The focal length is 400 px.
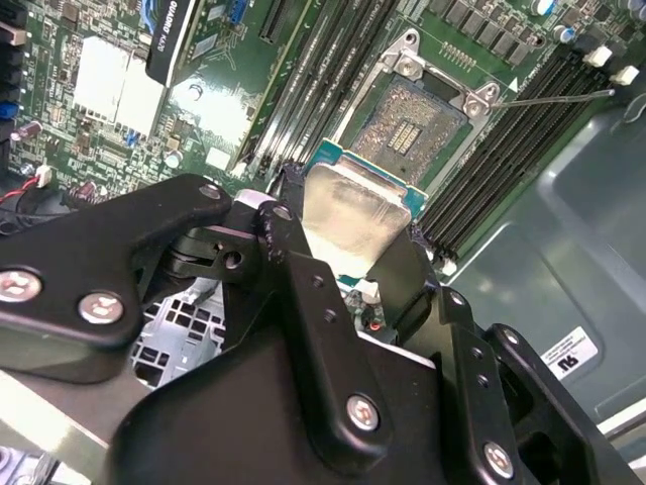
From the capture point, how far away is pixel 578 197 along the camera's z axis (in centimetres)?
22.6

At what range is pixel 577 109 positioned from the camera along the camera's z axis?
0.230 m

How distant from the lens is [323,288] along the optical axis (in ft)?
0.282

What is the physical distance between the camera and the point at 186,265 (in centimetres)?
9.8

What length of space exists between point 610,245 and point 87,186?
30.7cm

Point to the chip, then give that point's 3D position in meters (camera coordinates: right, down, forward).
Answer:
[354,213], at (0.012, -0.010, 0.146)

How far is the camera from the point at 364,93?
0.747ft

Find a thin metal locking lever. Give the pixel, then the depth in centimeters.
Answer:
(554,99), 22.4 centimeters

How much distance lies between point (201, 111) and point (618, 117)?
24.0cm

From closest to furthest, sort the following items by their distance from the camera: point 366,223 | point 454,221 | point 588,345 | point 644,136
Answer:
1. point 366,223
2. point 588,345
3. point 644,136
4. point 454,221

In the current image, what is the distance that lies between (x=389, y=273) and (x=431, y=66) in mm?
131

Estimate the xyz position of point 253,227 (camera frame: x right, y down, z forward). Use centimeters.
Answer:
(-1.9, -0.4, 11.1)

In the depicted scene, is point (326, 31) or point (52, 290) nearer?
point (52, 290)

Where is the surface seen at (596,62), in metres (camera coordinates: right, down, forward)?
(0.139, -0.090, 0.200)

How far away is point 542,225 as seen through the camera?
0.784 feet

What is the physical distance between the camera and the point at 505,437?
0.072m

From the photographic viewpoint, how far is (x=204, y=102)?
0.766ft

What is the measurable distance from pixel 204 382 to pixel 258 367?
10 mm

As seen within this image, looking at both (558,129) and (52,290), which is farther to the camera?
(558,129)
